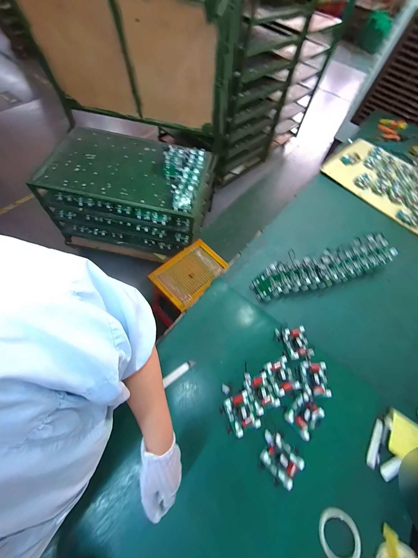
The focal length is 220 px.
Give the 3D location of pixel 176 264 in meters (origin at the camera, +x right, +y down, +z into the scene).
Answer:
(-0.160, -0.072, 1.105)

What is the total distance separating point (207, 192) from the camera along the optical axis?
1.40 meters

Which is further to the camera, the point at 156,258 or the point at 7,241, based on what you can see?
the point at 156,258

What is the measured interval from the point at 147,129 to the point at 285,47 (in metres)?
1.27

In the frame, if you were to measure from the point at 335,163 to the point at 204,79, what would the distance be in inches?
30.85

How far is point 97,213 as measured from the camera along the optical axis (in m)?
1.29

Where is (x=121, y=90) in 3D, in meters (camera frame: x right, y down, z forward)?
(-0.449, -0.963, 1.149)

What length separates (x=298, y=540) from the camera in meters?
0.57

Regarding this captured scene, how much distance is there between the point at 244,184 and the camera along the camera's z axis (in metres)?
2.15

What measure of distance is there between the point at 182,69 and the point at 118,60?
0.30 meters

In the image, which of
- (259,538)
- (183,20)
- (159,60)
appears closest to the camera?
(259,538)

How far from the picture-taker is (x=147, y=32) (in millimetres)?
891

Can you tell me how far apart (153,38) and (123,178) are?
22.85 inches

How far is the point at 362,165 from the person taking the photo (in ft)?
3.99

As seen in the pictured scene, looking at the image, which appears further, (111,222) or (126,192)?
(111,222)

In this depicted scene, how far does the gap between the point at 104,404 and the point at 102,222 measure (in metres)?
1.31

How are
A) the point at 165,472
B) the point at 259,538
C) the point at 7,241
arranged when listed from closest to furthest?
the point at 7,241, the point at 165,472, the point at 259,538

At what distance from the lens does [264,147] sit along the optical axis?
2046 mm

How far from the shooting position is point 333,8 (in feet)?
4.89

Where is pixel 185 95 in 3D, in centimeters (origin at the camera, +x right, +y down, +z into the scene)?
(-11.9, -93.8, 115.1)

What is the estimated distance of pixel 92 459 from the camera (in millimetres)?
248

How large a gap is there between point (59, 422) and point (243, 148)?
2.08m
